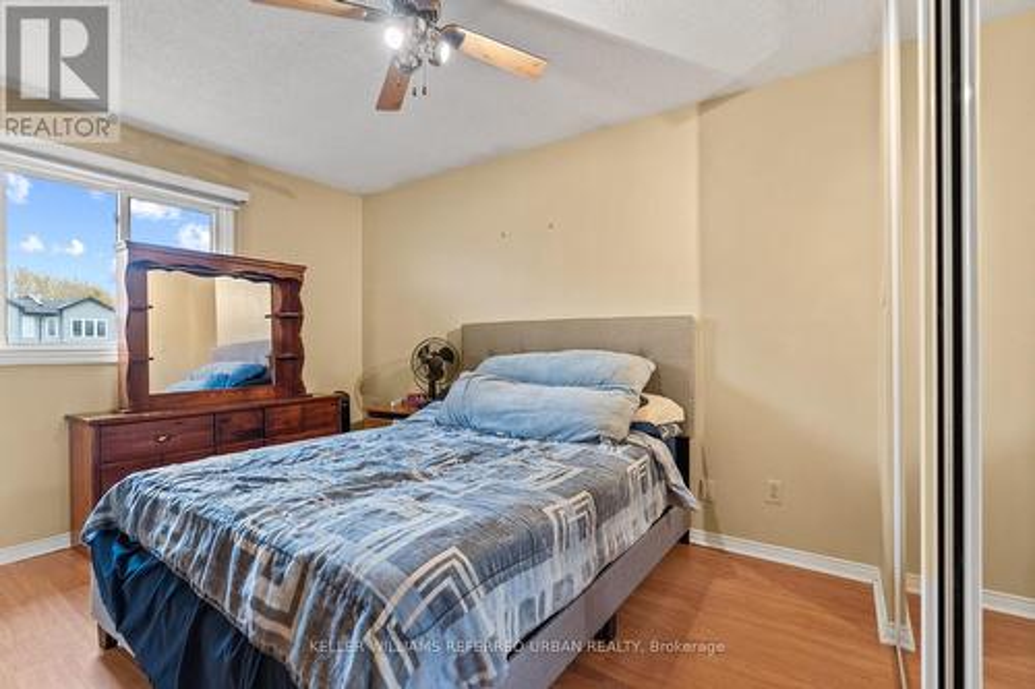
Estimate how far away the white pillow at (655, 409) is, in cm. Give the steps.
Endpoints: (636, 410), (685, 418)
Actual size ≈ 25.6 cm
Apparent size = √((685 − 636)² + (418 − 410)²) = 50 px
Focal length ≈ 490 px
Depth = focal length × actual size / apparent size = 490 × 25.6 / 50 = 250.9 cm
